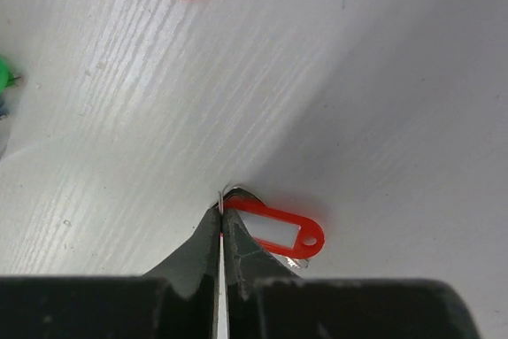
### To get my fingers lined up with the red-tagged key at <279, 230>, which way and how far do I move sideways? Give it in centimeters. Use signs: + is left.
-2.5

